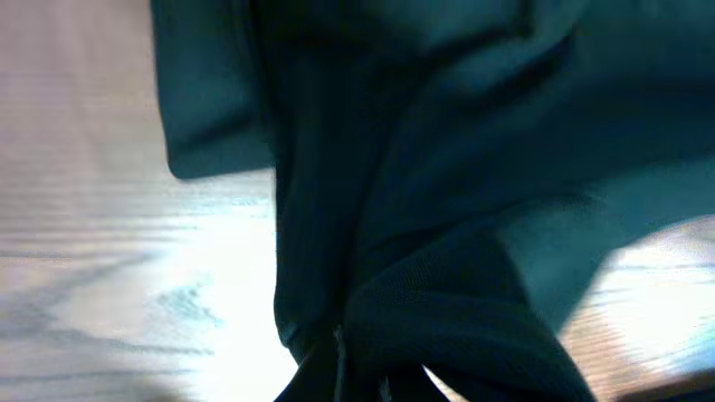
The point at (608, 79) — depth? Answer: Its depth is about 254 mm.
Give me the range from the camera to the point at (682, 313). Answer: I'd say 352 mm.
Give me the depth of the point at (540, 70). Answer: 247 mm or so.
